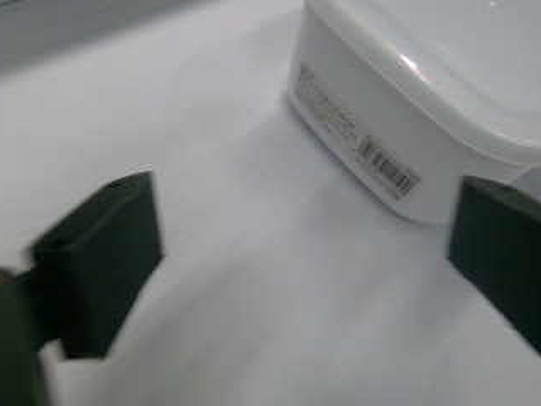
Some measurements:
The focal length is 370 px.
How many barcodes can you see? Just one.
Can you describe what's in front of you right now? I'm looking at a plain pale surface with a smooth, rounded container in the upper right that has a printed sticker on its side. The dark tips of my gripper show at the left and right edges, and there's nothing between them but the bare surface.
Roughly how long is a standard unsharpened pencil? A new standard pencil is about 19 centimetres long.
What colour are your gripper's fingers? They're black.
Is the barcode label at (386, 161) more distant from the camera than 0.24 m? nope
